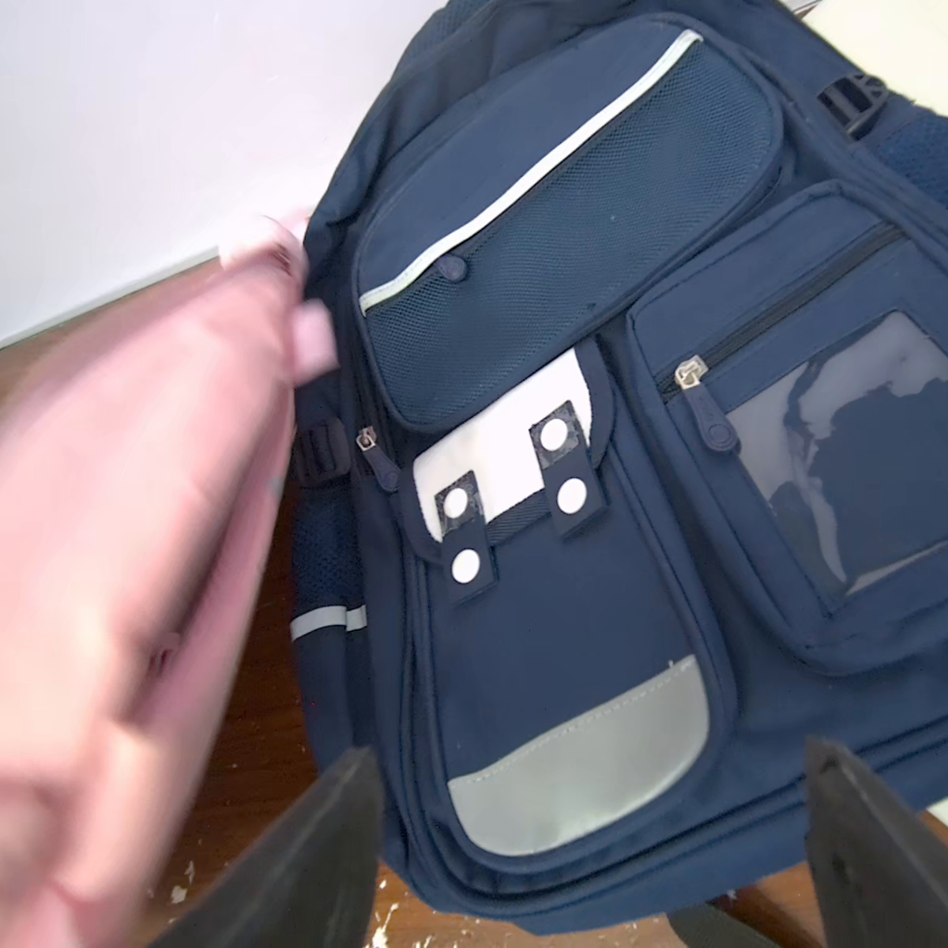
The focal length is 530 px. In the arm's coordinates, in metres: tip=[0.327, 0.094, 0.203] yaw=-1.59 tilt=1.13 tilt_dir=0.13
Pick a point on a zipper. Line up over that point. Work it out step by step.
Zipper: at (679, 380)
Going straight down, the gripper lands at: (651, 840)
Error right in the image: about 0.037 m
Error up in the image: about 0.151 m
Image right, in the arm's axes = (cos(yaw), sin(yaw)) = (cos(-1.59), sin(-1.59)) = (-0.019, -1.000)
Image up, in the arm's axes = (-sin(yaw), cos(yaw)) = (1.000, -0.019)
Move = error right * image right + error up * image up = 0.037 * (-0.019, -1.000) + 0.151 * (1.000, -0.019) = (0.150, -0.040) m
Goal = tip + move = (0.327, 0.094) + (0.150, -0.040) = (0.477, 0.054) m
Distance to move = sqrt(0.150^2 + (-0.040)^2) = 0.155 m
Lined up before the move (within 0.02 m)? 0.155 >= 0.02, so no
